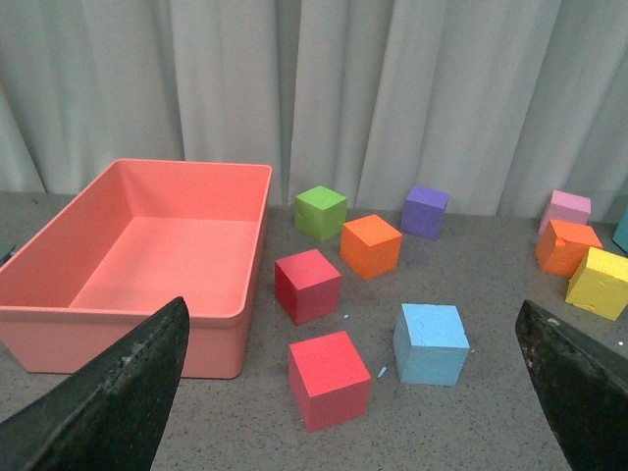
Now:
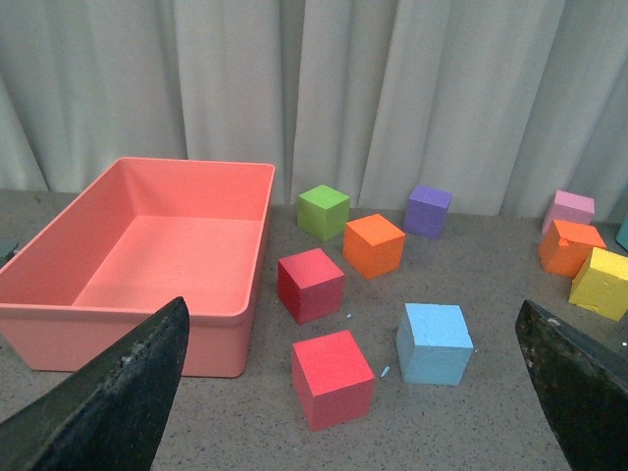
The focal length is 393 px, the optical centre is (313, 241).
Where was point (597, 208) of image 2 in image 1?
[593, 208]
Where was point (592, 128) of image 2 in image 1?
[588, 127]
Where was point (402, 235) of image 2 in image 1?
[399, 235]
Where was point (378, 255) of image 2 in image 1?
[375, 256]
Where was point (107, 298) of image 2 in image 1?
[104, 300]
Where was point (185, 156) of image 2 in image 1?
[183, 157]
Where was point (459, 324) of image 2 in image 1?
[456, 324]
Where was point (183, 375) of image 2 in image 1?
[182, 376]
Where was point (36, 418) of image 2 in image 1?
on the gripper
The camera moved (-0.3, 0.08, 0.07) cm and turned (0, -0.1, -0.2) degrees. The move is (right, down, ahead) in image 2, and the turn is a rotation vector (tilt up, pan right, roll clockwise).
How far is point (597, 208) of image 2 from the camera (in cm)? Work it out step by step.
In image 1: (593, 208)
Lens distortion: small
With the camera's turn undone = (593, 208) rotated by (0, 0.1, 0.2) degrees = (594, 209)
Disparity in x = 594 − 597 = -3 px, too small to triangulate
Depth ≈ 74.4 cm
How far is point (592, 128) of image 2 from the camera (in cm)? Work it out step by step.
In image 1: (588, 127)
Lens distortion: small
With the camera's turn undone = (588, 127) rotated by (0, 0.1, 0.2) degrees = (589, 128)
Disparity in x = 589 − 592 = -3 px, too small to triangulate
Depth ≈ 63.7 cm
